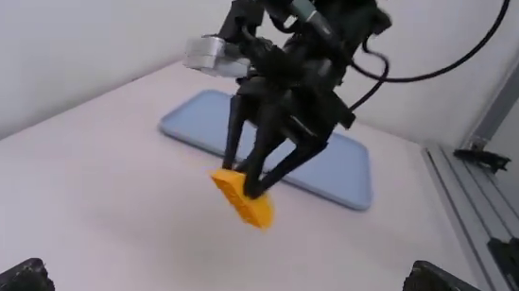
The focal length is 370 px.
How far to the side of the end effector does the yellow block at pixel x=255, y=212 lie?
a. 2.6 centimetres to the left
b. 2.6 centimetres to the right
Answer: b
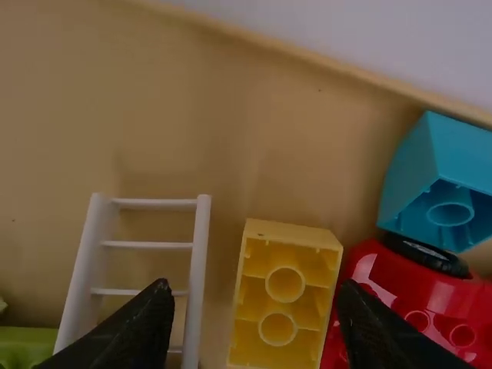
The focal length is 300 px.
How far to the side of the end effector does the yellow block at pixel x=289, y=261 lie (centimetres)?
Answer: 1.1 centimetres to the right
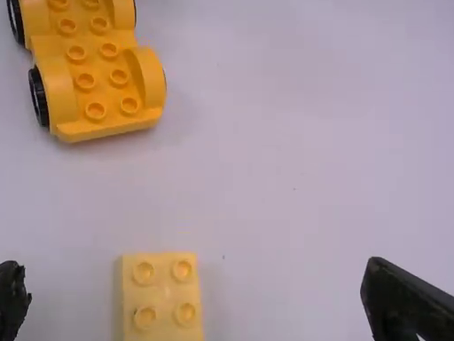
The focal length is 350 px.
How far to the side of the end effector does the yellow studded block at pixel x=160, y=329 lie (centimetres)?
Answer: 1.3 centimetres to the left
